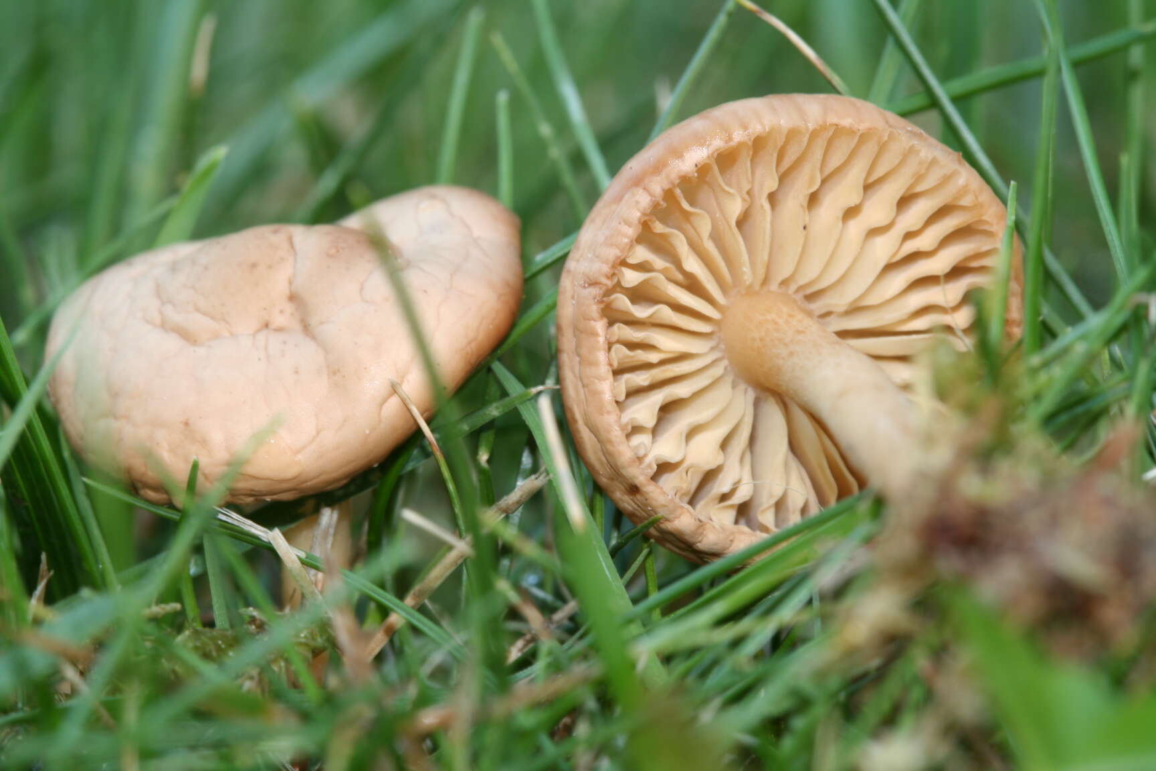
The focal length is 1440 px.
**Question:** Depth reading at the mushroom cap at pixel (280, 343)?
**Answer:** 110 millimetres

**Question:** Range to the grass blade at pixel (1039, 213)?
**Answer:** 98 millimetres

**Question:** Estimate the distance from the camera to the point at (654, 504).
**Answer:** 108 millimetres

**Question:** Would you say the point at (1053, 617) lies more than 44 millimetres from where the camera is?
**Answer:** yep

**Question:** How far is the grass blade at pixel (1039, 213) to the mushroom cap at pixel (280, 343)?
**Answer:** 56 millimetres

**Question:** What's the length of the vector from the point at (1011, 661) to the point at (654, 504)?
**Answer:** 38 millimetres

